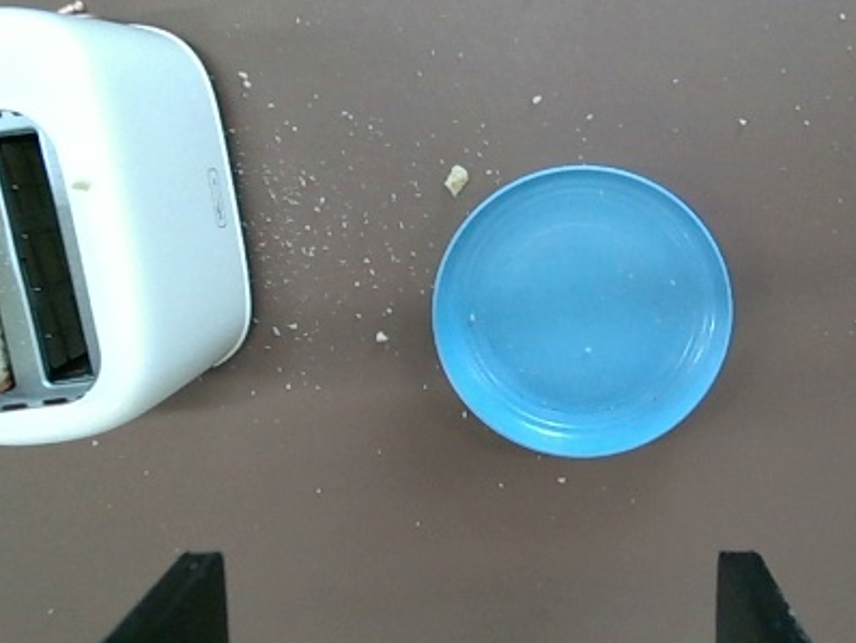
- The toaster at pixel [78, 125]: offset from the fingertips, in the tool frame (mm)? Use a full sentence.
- It's 208 millimeters to the left, 103 millimeters up and 246 millimeters forward in the gripper's frame.
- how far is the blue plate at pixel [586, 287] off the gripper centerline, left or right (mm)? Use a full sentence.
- Seen from the wrist camera, the blue plate at pixel [586, 287] is offset from the fingertips by 49 millimeters to the right.
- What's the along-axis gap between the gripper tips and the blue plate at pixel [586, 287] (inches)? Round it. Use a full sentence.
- Moving straight along its axis, the tool tip reaches the level of the blue plate at pixel [586, 287] after 16 inches.
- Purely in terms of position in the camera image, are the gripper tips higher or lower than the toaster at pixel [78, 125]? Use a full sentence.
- The gripper tips are lower in the camera image.
